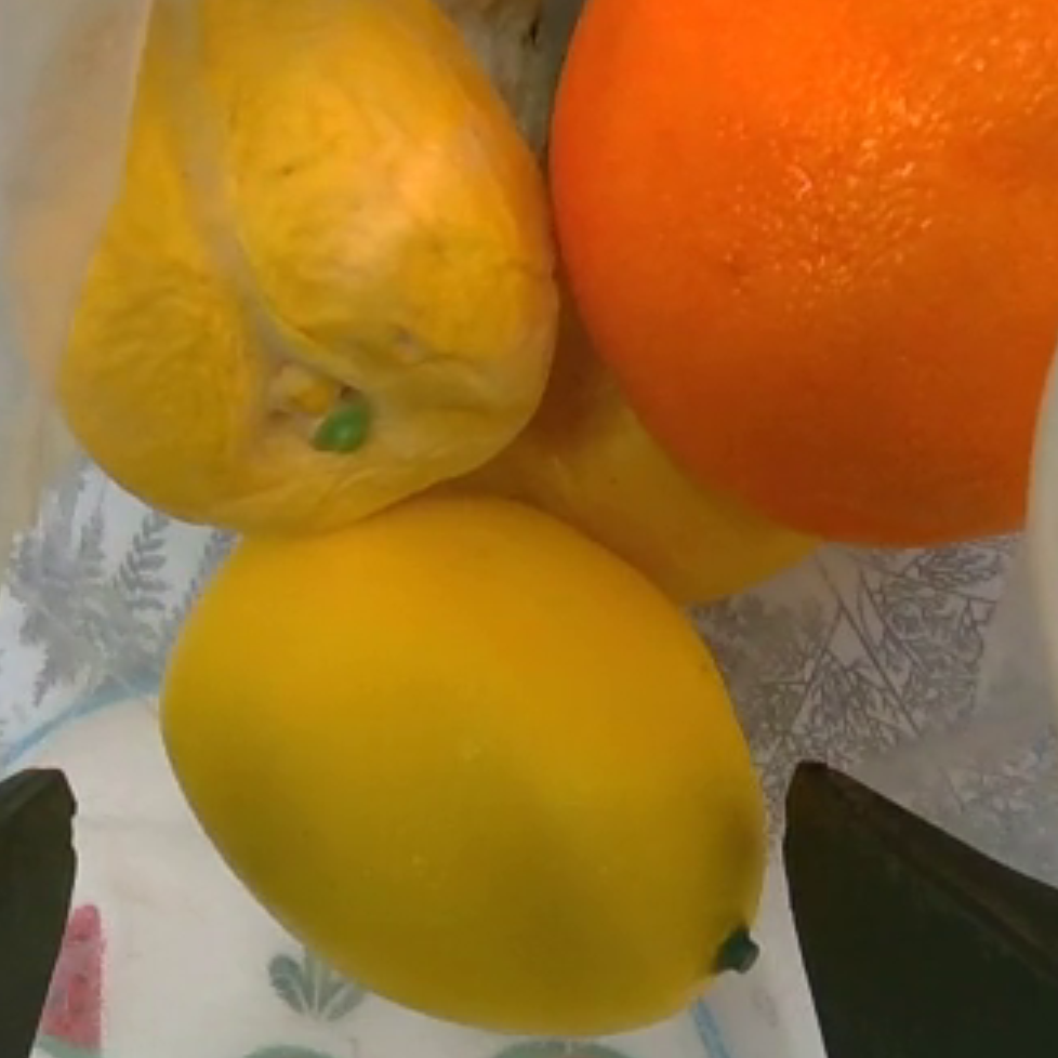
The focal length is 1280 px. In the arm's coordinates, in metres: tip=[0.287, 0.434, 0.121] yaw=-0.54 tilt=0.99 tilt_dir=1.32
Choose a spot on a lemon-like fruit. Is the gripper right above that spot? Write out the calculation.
Lemon-like fruit: at (455, 741)
Going straight down, the gripper lands at: (640, 765)
Error right in the image ≈ 0.007 m (measured in the arm's xy plane; from this camera angle, the point appears left of the landing spot)
Error up in the image ≈ 0.006 m
Image right, in the arm's axes = (cos(yaw), sin(yaw)) = (cos(-0.54), sin(-0.54)) = (0.858, -0.514)
Image up, in the arm's axes = (-sin(yaw), cos(yaw)) = (0.514, 0.858)
Move = error right · image right + error up · image up = 0.007 · (0.858, -0.514) + 0.006 · (0.514, 0.858) = (0.009, 0.002) m
Goal = tip + move = (0.287, 0.434) + (0.009, 0.002) = (0.296, 0.436) m
Distance to move = √(0.009² + 0.002²) = 0.009 m
Lined up (within 0.02 m)? 0.009 < 0.02, so yes
